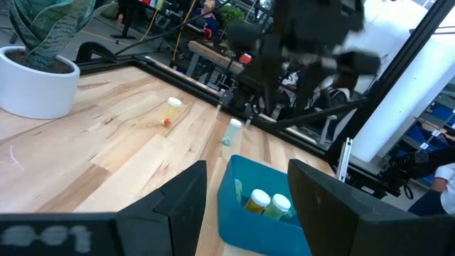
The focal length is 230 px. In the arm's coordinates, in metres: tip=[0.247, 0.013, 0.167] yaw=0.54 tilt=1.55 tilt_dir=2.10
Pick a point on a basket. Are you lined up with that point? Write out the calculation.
Basket: pixel (234, 220)
Where the gripper would land if lowered vertically: below the image
Offset right in the image: about 0.069 m
Offset up in the image: about 0.142 m
Image right, in the arm's axes = (cos(yaw), sin(yaw)) = (cos(0.54), sin(0.54)) = (0.858, 0.514)
Image up, in the arm's axes = (-sin(yaw), cos(yaw)) = (-0.514, 0.858)
Move = offset right * image right + offset up * image up = 0.069 * (0.858, 0.514) + 0.142 * (-0.514, 0.858) = (-0.014, 0.157) m
Goal = tip + move = (0.247, 0.013) + (-0.014, 0.157) = (0.233, 0.170) m
Distance to move = sqrt((-0.014)^2 + 0.157^2) = 0.158 m
Lined up (within 0.02 m)? 0.158 >= 0.02, so no
